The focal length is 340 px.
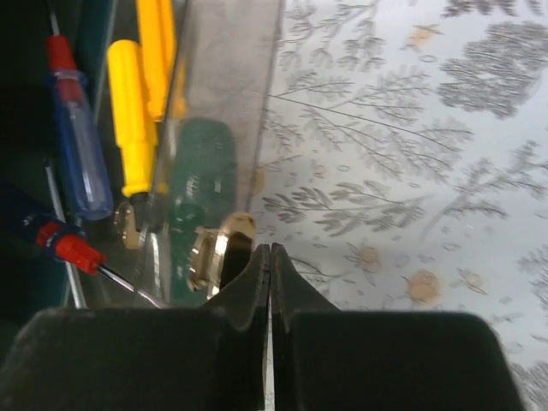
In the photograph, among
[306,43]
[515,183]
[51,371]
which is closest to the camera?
[51,371]

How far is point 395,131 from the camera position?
0.224 metres

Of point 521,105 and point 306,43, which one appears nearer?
point 521,105

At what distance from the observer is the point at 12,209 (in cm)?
16.2

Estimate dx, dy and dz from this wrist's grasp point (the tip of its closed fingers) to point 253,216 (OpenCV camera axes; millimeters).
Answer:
(-15, -14, 103)

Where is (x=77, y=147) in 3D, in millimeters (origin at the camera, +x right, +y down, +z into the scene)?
(-105, -33, 177)

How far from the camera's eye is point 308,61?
0.245 m

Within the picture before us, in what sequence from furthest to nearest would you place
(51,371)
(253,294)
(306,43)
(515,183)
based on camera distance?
1. (306,43)
2. (515,183)
3. (253,294)
4. (51,371)

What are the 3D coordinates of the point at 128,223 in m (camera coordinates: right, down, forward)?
(-0.073, 0.007, 0.168)

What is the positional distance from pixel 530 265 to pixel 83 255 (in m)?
0.246

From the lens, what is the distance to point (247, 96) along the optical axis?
0.242 m

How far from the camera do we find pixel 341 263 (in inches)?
9.08

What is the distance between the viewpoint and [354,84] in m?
0.234

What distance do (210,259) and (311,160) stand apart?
0.136 meters

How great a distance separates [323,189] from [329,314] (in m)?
0.206

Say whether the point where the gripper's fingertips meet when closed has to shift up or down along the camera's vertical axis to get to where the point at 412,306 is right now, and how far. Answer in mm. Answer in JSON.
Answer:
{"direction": "down", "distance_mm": 44}

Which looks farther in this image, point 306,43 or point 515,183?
point 306,43

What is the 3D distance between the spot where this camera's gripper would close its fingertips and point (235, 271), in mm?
25

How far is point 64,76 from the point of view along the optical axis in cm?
18.2

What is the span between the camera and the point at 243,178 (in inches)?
9.68

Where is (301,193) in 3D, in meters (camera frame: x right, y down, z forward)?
(0.020, -0.012, 0.242)

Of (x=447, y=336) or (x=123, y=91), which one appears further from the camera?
(x=123, y=91)

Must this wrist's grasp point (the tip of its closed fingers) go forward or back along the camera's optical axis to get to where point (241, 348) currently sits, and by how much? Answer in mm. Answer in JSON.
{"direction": "back", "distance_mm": 102}

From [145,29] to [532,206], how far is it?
0.236m

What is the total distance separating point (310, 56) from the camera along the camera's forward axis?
245 mm

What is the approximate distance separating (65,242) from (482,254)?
0.232 meters

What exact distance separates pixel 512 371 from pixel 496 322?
0.029m
